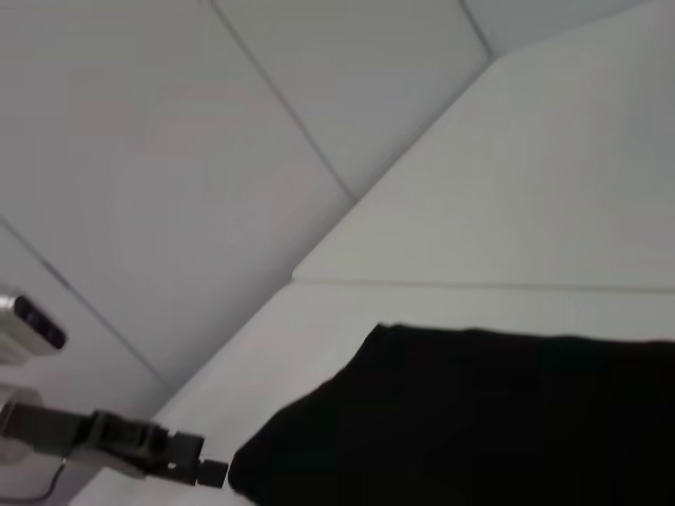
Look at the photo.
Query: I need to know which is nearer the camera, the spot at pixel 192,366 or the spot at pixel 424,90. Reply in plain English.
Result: The spot at pixel 192,366 is nearer.
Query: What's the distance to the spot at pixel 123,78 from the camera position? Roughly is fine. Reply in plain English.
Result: The spot at pixel 123,78 sits about 32 in away.
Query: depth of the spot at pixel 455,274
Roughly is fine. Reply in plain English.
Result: Roughly 25 in from the viewpoint.
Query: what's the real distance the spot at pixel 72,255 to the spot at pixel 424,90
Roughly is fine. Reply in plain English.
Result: It comes to 24 in.
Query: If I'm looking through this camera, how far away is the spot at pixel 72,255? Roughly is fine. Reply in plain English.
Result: It's about 32 in away.
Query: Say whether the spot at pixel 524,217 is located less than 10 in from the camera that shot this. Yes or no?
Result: no
